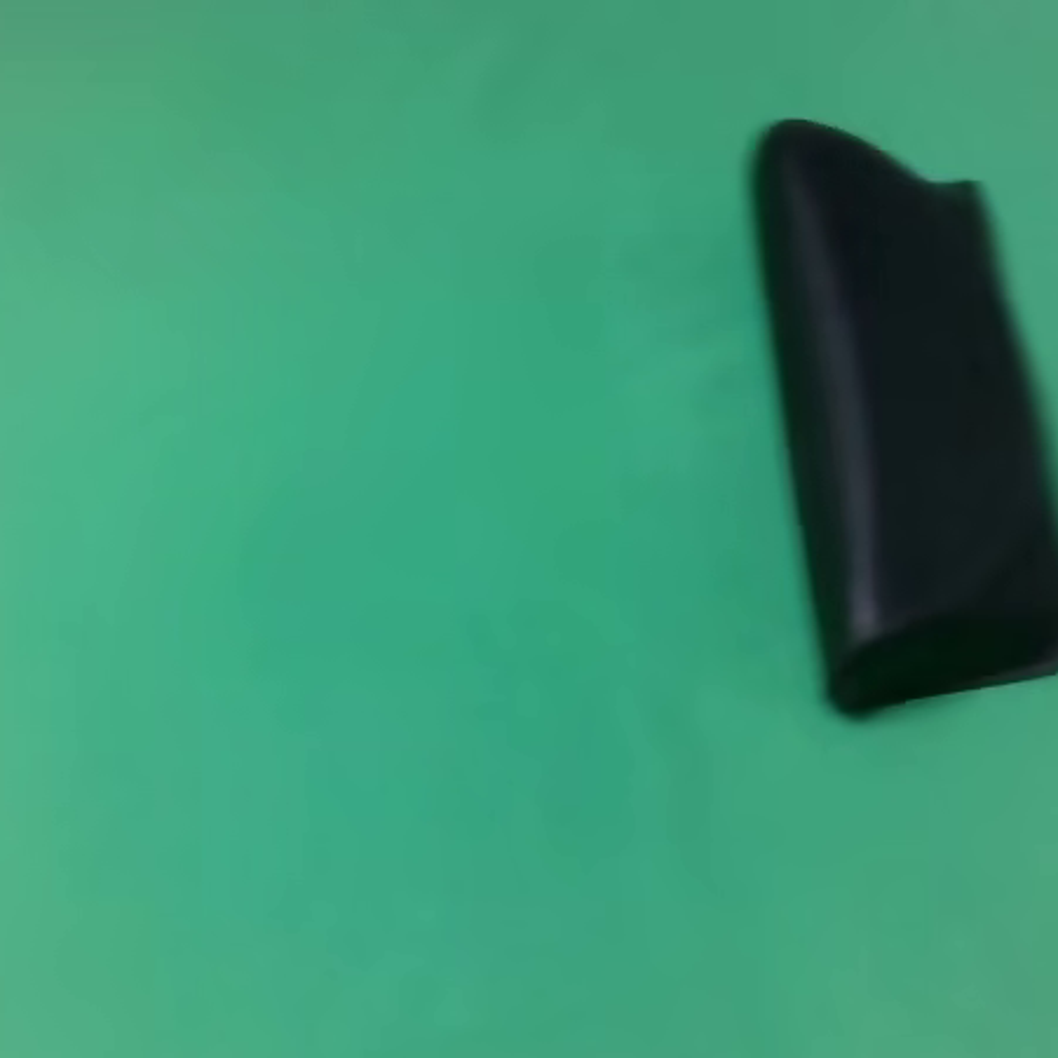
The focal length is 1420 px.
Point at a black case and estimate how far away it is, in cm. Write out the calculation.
Pixel: (913, 423)
Edge pixels: (846, 134), (967, 689)
Apparent size = √((967 − 846)² + (689 − 134)²) = 568 px
True size ≈ 15.2 cm
Distance = focal length × true size / apparent size = 1420 × 15.2 / 568 = 38.0 cm
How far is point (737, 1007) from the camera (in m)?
0.326
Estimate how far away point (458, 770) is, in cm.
36.1
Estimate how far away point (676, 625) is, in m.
0.373
